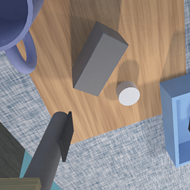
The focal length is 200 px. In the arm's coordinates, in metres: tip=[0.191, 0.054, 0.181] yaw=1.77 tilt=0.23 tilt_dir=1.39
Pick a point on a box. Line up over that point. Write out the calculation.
Box: at (97, 59)
Going straight down, the gripper lands at: (104, 59)
Offset right in the image ≈ -0.007 m
Offset up in the image ≈ 0.001 m
Image right, in the arm's axes = (cos(yaw), sin(yaw)) = (cos(1.77), sin(1.77)) = (-0.198, 0.980)
Image up, in the arm's axes = (-sin(yaw), cos(yaw)) = (-0.980, -0.198)
Move = offset right × image right + offset up × image up = -0.007 × (-0.198, 0.980) + 0.001 × (-0.980, -0.198) = (0.000, -0.007) m
Goal = tip + move = (0.191, 0.054) + (0.000, -0.007) = (0.191, 0.047) m
Length of the move = √(0.000² + (-0.007)²) = 0.007 m
Already lined up (within 0.02 m)? 0.007 < 0.02, so yes
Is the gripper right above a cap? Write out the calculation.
Cap: at (127, 93)
Going straight down, the gripper lands at: (104, 59)
Offset right in the image ≈ 0.036 m
Offset up in the image ≈ -0.069 m
Image right, in the arm's axes = (cos(yaw), sin(yaw)) = (cos(1.77), sin(1.77)) = (-0.198, 0.980)
Image up, in the arm's axes = (-sin(yaw), cos(yaw)) = (-0.980, -0.198)
Move = offset right × image right + offset up × image up = 0.036 × (-0.198, 0.980) + (-0.069) × (-0.980, -0.198) = (0.060, 0.049) m
Goal = tip + move = (0.191, 0.054) + (0.060, 0.049) = (0.251, 0.103) m
Length of the move = √(0.060² + 0.049²) = 0.077 m
Lined up (within 0.02 m)? 0.077 ≥ 0.02, so no
